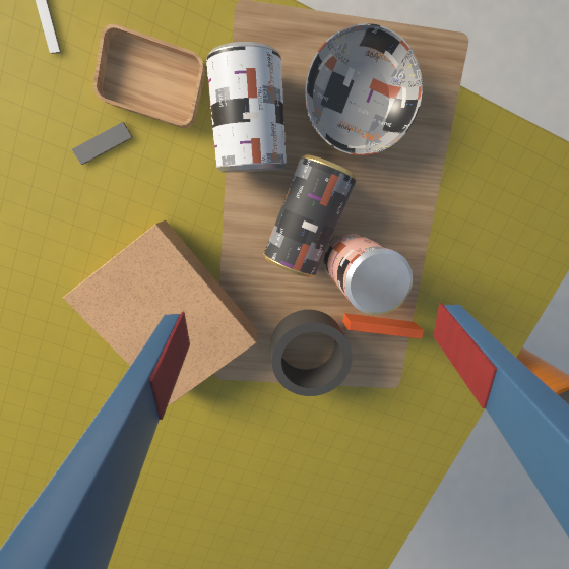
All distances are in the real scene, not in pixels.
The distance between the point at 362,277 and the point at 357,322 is 12.4cm.
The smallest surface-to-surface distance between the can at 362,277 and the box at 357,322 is 4.0cm.
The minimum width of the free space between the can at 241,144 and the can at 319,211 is 1.3cm.
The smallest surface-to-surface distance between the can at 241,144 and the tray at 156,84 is 1.0cm.
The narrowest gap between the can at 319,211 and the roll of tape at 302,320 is 5.4cm.
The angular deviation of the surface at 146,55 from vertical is 90°.
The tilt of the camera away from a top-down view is 16°.
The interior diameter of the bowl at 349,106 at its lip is 12.0cm.
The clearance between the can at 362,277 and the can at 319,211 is 0.8cm.
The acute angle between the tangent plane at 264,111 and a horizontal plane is 27°.
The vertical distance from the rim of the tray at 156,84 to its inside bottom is 1.5cm.
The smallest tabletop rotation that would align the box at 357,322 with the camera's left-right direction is 9°.
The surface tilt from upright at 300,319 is 1°.
